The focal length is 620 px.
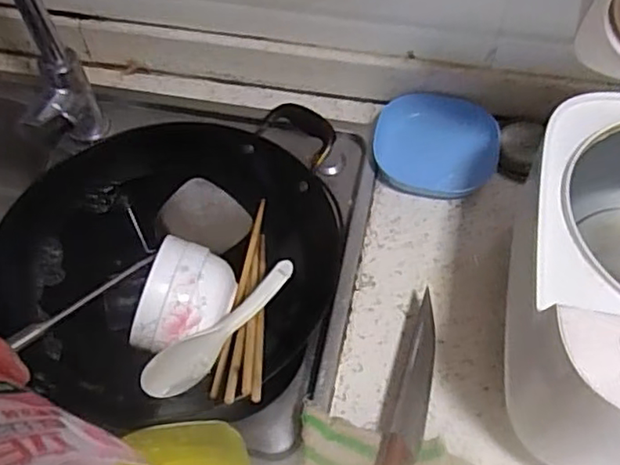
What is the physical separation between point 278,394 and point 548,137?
32.2 centimetres

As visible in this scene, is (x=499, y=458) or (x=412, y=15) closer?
(x=499, y=458)

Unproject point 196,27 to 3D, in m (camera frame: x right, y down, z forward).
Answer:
(-0.129, -0.233, 0.710)

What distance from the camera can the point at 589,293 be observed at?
0.431 meters

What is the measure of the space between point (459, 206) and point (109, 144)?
1.257 ft

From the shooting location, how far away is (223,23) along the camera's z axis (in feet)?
2.303

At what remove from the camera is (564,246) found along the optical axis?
0.455 m

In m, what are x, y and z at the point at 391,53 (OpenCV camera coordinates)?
(0.089, -0.198, 0.690)

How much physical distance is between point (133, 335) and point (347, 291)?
203 mm

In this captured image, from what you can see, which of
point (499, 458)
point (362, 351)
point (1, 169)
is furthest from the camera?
point (1, 169)

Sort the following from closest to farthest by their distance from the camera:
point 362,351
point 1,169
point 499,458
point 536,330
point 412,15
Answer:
1. point 536,330
2. point 499,458
3. point 362,351
4. point 412,15
5. point 1,169

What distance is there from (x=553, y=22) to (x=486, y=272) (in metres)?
0.259

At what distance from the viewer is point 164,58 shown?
74.8 centimetres

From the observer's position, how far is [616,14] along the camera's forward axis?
446 millimetres

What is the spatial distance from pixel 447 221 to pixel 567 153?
0.162m

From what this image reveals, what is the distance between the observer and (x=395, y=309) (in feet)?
1.953

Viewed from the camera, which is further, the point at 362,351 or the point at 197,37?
the point at 197,37

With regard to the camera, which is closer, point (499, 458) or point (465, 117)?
point (499, 458)

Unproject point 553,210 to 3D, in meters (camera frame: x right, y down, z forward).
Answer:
(0.184, -0.017, 0.474)

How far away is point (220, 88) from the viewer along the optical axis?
0.760m

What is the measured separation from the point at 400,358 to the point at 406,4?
14.24 inches

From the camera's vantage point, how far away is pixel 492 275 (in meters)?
0.612

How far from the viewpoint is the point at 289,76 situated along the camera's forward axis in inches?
28.84
